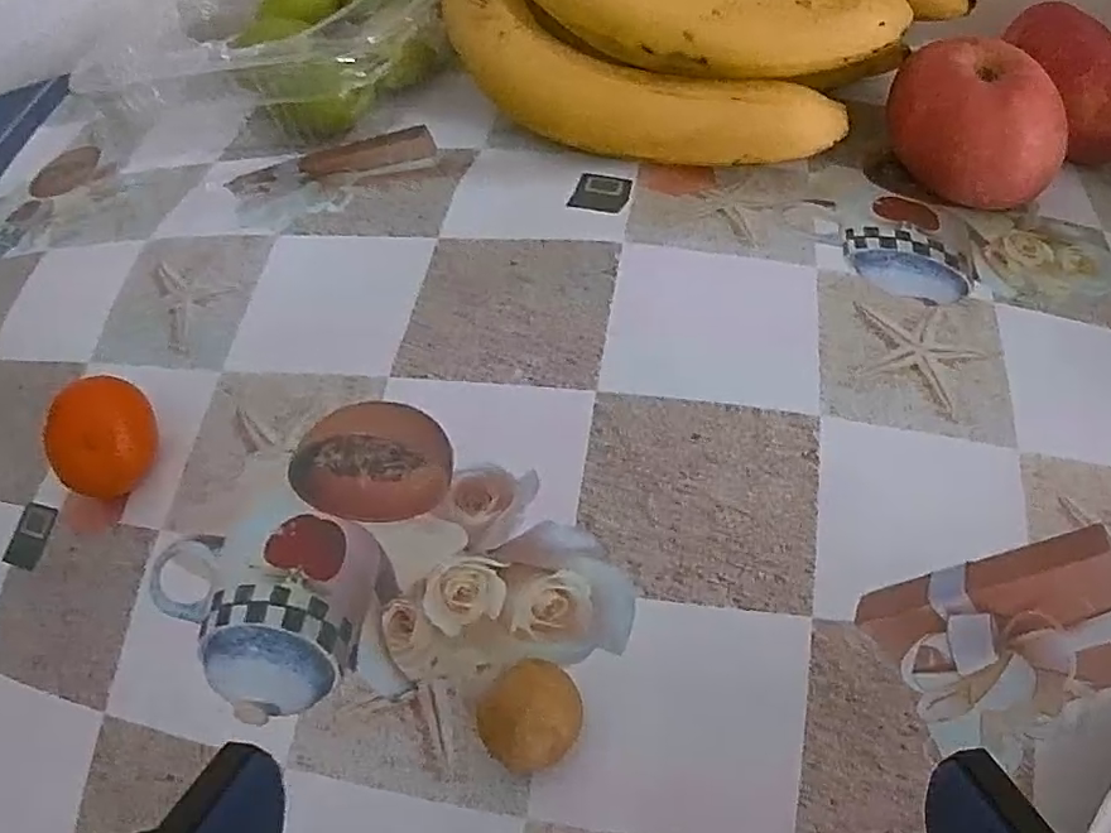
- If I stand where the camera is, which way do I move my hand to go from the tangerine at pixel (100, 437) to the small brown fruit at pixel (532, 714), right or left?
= right
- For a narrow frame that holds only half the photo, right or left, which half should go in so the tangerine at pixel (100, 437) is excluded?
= right
